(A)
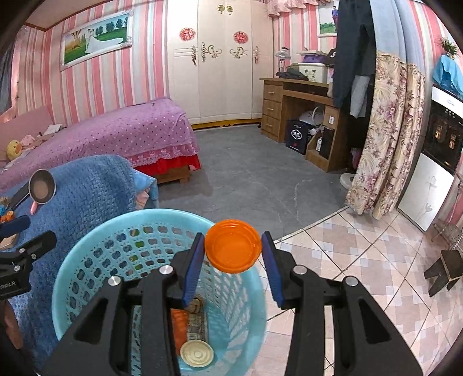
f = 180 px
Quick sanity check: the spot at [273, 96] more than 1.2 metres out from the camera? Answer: Yes
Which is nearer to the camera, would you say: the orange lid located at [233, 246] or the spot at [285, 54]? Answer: The orange lid located at [233, 246]
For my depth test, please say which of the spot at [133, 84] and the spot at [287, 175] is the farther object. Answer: The spot at [133, 84]
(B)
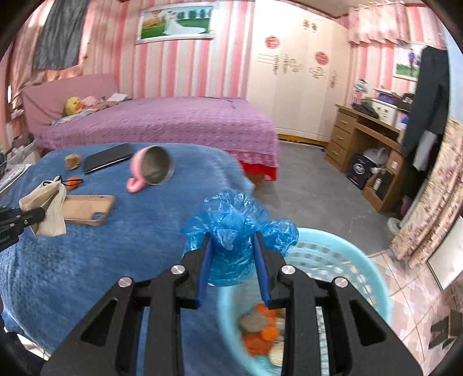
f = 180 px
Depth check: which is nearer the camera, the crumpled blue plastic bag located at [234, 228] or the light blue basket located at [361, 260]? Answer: The crumpled blue plastic bag
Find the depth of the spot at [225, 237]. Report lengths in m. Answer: 0.11 metres
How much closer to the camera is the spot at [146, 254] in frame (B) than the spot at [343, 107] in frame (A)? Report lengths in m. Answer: 0.77 metres
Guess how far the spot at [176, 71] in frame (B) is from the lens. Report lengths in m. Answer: 2.32 metres
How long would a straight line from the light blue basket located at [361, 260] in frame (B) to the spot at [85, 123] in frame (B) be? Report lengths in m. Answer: 1.64 metres
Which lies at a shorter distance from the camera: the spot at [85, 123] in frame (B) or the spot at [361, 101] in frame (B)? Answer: The spot at [85, 123] in frame (B)
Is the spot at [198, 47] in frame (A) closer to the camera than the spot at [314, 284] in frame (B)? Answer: No
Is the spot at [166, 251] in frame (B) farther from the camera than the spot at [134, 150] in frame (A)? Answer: No
